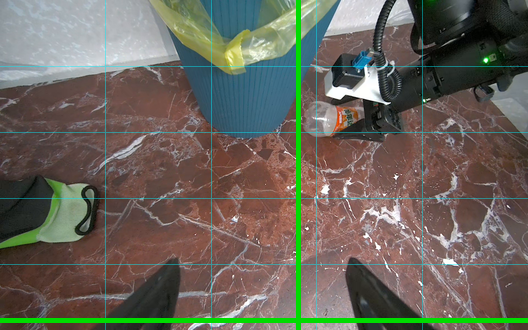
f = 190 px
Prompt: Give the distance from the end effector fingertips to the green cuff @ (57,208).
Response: 35.8 centimeters.

